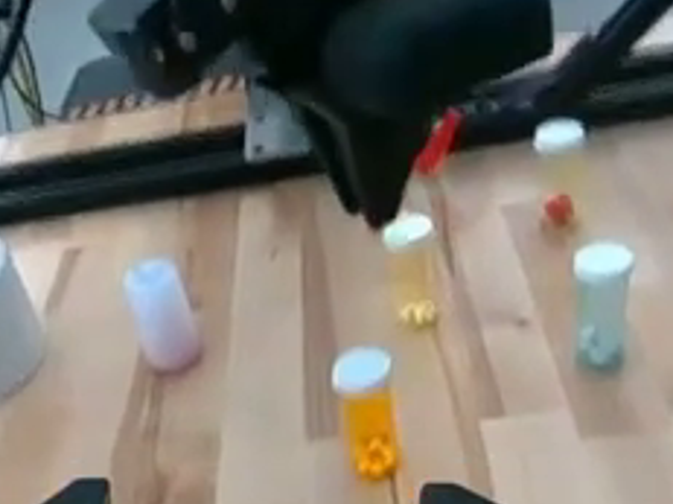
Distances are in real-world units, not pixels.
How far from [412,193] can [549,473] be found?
0.268 metres

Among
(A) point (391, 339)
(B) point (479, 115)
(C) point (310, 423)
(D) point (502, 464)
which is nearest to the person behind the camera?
(D) point (502, 464)

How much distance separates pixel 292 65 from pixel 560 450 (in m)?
0.225

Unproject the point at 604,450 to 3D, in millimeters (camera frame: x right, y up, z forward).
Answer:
(121, -92, 449)

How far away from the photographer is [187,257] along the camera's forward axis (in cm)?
63.9

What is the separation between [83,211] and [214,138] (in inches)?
4.62

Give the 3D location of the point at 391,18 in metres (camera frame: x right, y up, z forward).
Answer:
(0.014, 0.067, 0.290)

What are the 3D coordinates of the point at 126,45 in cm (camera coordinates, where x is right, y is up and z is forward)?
(-7.0, 6.8, 31.1)

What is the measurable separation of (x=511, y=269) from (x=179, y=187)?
264mm

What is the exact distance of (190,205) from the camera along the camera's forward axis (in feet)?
2.296

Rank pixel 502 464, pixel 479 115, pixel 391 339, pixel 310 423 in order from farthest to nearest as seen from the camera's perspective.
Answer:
pixel 479 115 > pixel 391 339 > pixel 310 423 > pixel 502 464

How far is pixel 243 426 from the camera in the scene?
1.614 ft

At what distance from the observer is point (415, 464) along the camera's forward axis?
0.455m

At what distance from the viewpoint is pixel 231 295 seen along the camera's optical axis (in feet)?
1.951

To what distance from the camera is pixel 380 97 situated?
29.2 cm

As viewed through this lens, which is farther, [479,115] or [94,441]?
[479,115]

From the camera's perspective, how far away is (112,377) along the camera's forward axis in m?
0.542

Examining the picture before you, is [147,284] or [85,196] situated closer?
[147,284]

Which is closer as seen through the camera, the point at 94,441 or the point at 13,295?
the point at 94,441

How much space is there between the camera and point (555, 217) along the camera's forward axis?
0.606m

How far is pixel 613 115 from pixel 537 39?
16.40 inches

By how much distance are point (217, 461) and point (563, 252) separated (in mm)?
246

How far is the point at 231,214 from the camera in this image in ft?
2.226
